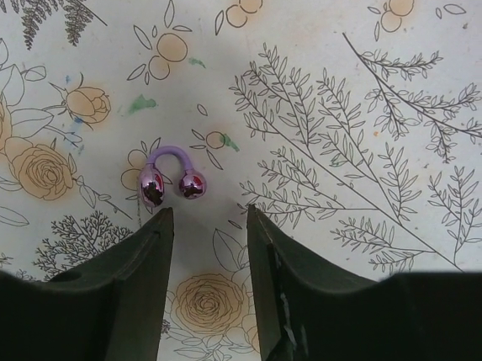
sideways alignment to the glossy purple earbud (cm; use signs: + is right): -0.8
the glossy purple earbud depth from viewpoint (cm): 15.0
